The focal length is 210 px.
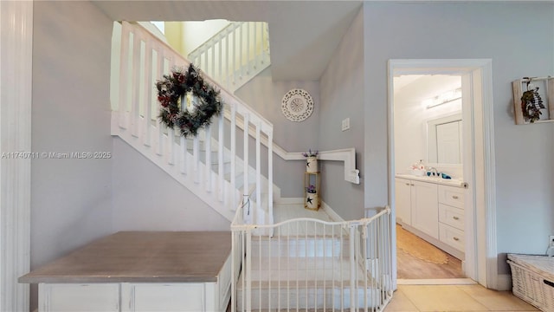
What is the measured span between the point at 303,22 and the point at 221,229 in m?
2.19

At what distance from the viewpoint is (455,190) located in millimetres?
2420

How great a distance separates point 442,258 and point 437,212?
55cm

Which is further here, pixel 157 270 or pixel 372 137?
pixel 372 137

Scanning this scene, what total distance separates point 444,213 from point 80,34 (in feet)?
13.7

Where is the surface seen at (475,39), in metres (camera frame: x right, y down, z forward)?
(1.73, -1.01, 1.83)

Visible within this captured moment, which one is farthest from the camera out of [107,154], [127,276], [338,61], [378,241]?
[338,61]

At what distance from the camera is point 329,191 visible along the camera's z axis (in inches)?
113

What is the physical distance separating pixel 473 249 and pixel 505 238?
0.25 m

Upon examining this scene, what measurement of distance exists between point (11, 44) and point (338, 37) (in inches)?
104

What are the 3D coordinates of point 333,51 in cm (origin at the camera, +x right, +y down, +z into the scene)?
(71, -130, 262)

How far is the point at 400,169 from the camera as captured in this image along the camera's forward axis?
13.0 ft

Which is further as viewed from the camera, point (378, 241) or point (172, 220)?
point (172, 220)

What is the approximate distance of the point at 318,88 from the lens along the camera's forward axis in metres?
3.53

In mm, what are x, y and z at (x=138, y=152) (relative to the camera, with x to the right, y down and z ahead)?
(-1389, -30, 2107)

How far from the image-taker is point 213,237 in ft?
6.11

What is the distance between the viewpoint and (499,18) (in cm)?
184

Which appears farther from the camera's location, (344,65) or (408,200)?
(408,200)

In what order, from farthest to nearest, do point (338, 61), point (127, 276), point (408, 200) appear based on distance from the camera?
point (408, 200), point (338, 61), point (127, 276)

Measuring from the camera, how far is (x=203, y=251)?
158 cm

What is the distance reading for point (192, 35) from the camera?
167 inches

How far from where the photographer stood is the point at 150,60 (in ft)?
7.02

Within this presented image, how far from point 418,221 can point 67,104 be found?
13.6 feet
